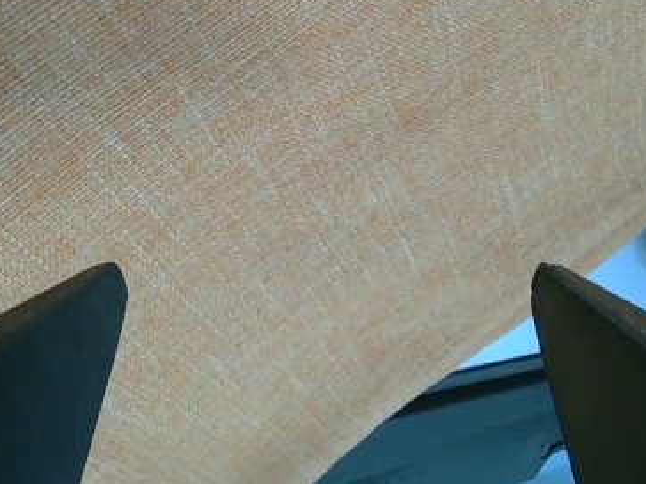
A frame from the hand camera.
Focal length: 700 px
(1) Is the spot at (x=212, y=94) more remote from the camera than the spot at (x=370, y=146)?
A. Yes
B. No
Solution: B
(2) How far is the spot at (x=286, y=227) from where the picture was taken?
A. 42 centimeters
B. 25 centimeters
Solution: B
(3) Estimate how far from the lens the spot at (x=192, y=206) is.
A. 12 centimeters
B. 22 centimeters
Solution: B
(4) Work out how far the spot at (x=192, y=206) is from the spot at (x=370, y=146).
A. 10 centimeters
B. 5 centimeters
C. 14 centimeters
D. 7 centimeters
Solution: D
(5) Is it the spot at (x=487, y=293) or the spot at (x=295, y=240) that's closer to the camera?
A. the spot at (x=295, y=240)
B. the spot at (x=487, y=293)
Solution: A
